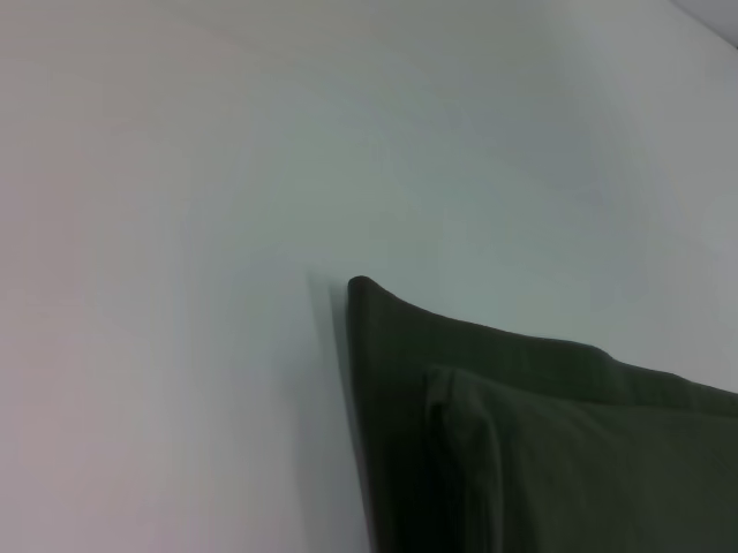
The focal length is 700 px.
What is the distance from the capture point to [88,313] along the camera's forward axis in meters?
0.203

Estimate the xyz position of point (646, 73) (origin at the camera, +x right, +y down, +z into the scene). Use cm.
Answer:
(28.3, -20.6, 70.5)

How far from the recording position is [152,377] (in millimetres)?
202

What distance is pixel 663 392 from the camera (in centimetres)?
34.8

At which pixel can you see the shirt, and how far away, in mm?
(542, 451), 265 mm

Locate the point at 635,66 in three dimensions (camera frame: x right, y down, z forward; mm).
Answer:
(270, -211, 698)

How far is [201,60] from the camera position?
306 mm

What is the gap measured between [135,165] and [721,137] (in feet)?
2.146

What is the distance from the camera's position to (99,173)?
23.6 centimetres

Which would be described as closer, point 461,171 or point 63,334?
point 63,334

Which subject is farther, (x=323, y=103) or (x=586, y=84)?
(x=586, y=84)

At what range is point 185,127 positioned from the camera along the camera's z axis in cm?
27.4

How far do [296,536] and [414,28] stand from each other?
35.1cm

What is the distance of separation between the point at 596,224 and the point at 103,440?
13.10 inches

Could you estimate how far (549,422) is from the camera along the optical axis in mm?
279

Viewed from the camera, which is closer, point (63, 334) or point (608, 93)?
point (63, 334)

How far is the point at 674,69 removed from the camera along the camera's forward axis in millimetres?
778

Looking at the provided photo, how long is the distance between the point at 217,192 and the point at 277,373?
77mm
